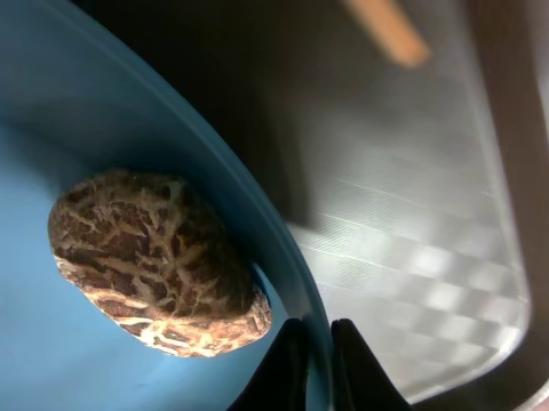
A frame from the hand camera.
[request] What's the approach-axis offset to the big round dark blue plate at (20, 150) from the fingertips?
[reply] 0.021 meters.
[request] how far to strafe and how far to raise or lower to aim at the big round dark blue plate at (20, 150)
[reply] Left: 0.077 meters and up: 0.043 meters.
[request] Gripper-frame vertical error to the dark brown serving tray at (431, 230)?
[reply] Up: 0.013 meters.
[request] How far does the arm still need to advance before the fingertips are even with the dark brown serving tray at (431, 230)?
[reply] 0.033 meters.
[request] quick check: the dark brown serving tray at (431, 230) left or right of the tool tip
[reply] Right.
